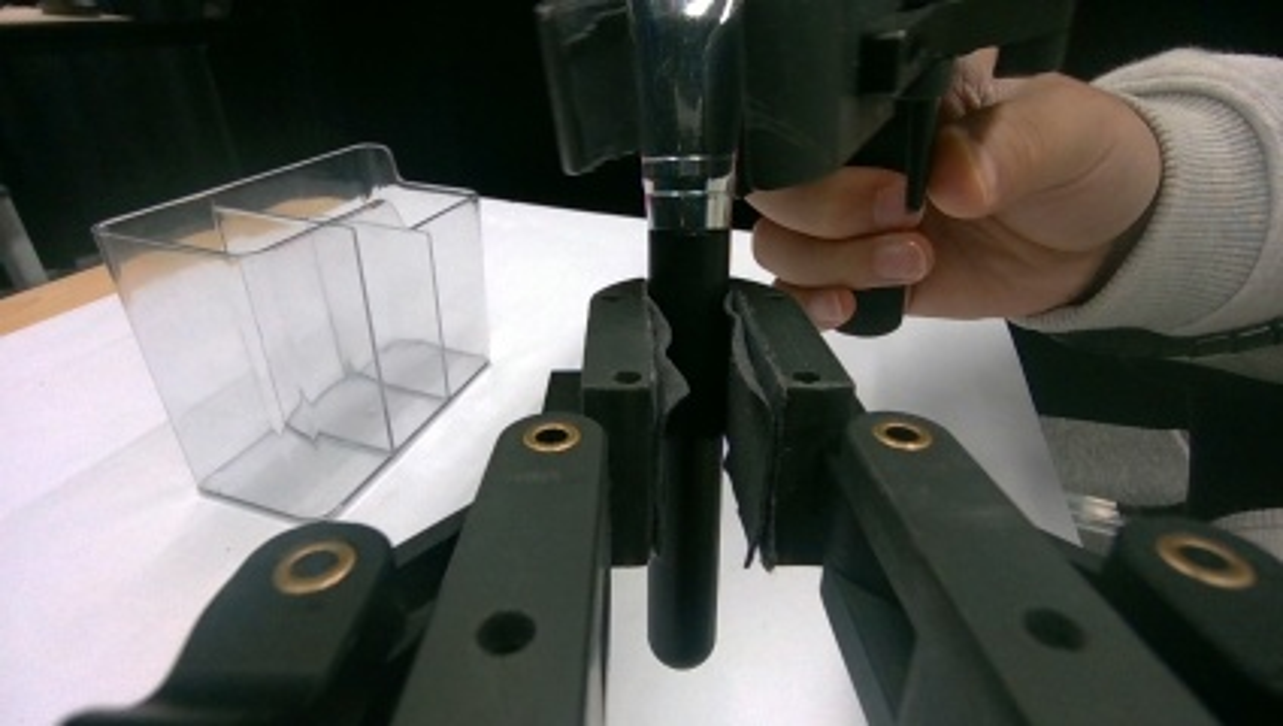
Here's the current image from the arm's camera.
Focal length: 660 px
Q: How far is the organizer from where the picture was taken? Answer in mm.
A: 199
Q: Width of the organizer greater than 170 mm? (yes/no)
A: No
